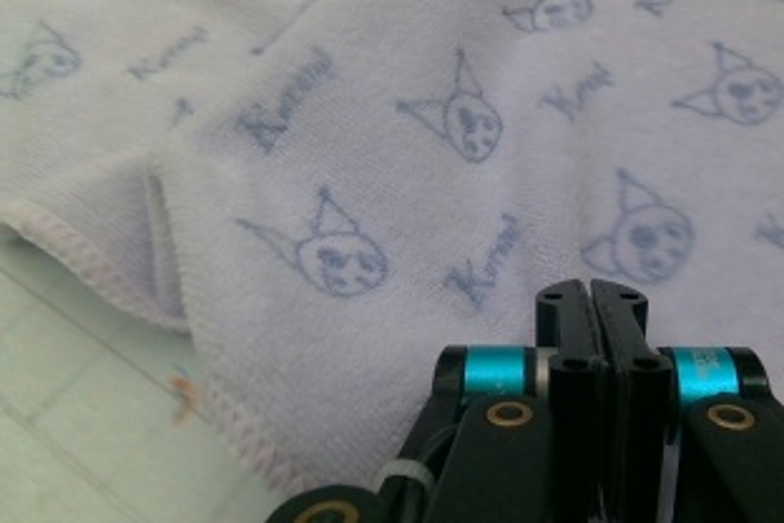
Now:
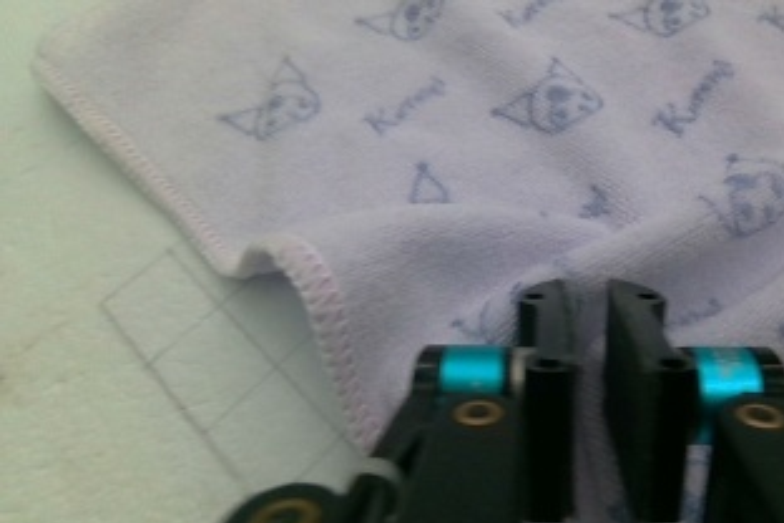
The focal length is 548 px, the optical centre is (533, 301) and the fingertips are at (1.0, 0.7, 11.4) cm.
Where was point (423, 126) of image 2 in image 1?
[185, 71]
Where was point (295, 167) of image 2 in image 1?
[53, 117]
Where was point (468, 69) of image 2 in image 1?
[229, 17]
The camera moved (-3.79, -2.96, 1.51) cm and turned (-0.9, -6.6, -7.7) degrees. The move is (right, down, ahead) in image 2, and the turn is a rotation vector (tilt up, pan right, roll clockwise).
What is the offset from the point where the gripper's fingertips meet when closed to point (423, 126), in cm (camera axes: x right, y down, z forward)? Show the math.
In image 1: (185, 71)
Lens distortion: small
Corrected for the turn = (185, 71) rotated by (0.9, 6.6, 7.7) degrees = (297, 37)
Shift in x = 297 − 423 = -126 px
Pixels from centre = 297 − 533 = -236 px
Depth = (focal length × move right − pixels from centre × move ahead) ÷ shift = (548 × (-3.79) − (-236) × 1.51) ÷ (-126) = (-2076.92 − (-356.36)) ÷ (-126) = -1720.56 ÷ (-126) = 13.7 cm
Right of the camera = (x − centre x) × depth ÷ focal length = (423 − 533) × 13.7 ÷ 548 = -2.8 cm
Down from the camera = (y − centre y) × depth ÷ focal length = (126 − 301) × 13.7 ÷ 548 = -4.4 cm
From the fingertips = (right, down, depth) − fingertips = (-2.8, -4.4, 13.7) − (1.0, 0.7, 11.4) = (-3.8, -5.1, 2.3) cm
Between the fingers? no
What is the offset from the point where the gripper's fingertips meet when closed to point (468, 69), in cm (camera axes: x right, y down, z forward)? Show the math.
In image 1: (229, 17)
Lens distortion: small
Corrected for the turn = (229, 17) rotated by (0.9, 6.6, 7.7) degrees = (343, -12)
Shift in x = 343 − 468 = -125 px
Pixels from centre = 343 − 533 = -190 px
Depth = (focal length × move right − pixels from centre × move ahead) ÷ shift = (548 × (-3.79) − (-190) × 1.51) ÷ (-125) = (-2076.92 − (-286.9)) ÷ (-125) = -1790.02 ÷ (-125) = 14.3 cm
Right of the camera = (x − centre x) × depth ÷ focal length = (468 − 533) × 14.3 ÷ 548 = -1.7 cm
Down from the camera = (y − centre y) × depth ÷ focal length = (69 − 301) × 14.3 ÷ 548 = -6.1 cm
From the fingertips = (right, down, depth) − fingertips = (-1.7, -6.1, 14.3) − (1.0, 0.7, 11.4) = (-2.7, -6.8, 2.9) cm
Between the fingers? no
